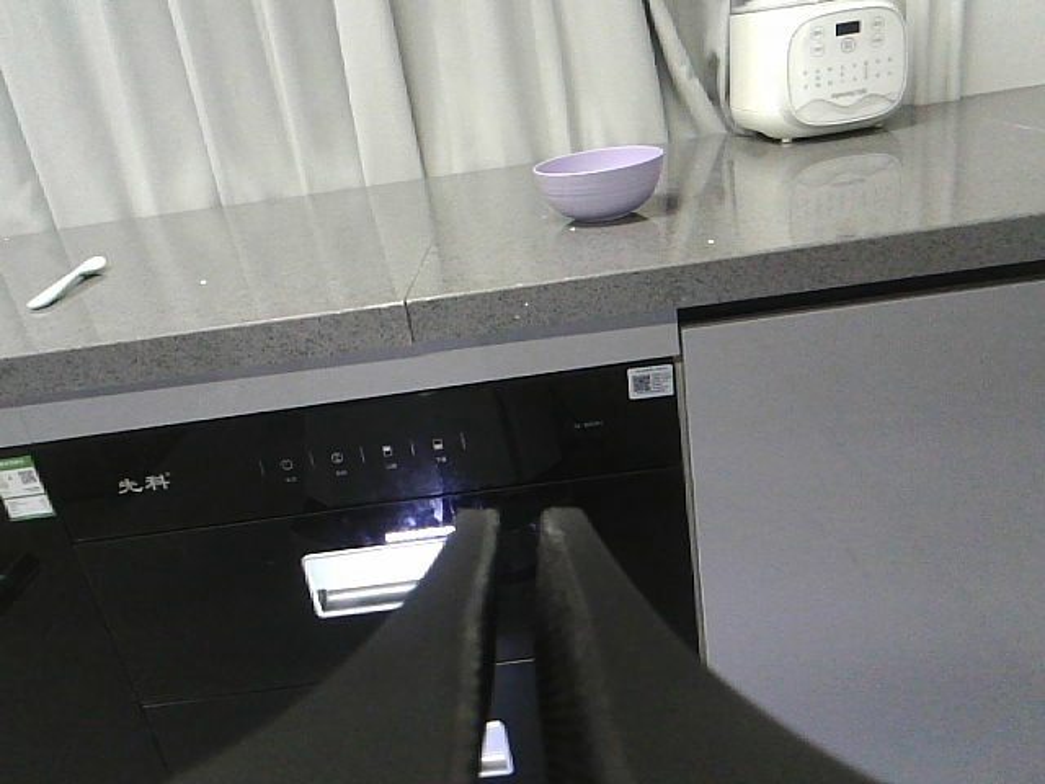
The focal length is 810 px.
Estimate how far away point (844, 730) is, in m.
0.872
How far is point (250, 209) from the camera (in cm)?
121.8
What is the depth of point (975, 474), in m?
0.747
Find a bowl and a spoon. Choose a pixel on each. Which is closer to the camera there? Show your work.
Bowl: at (600, 183), depth ≈ 77.3 cm
Spoon: at (92, 265), depth ≈ 94.5 cm
Compare the depths: 77.3 < 94.5
Answer: bowl
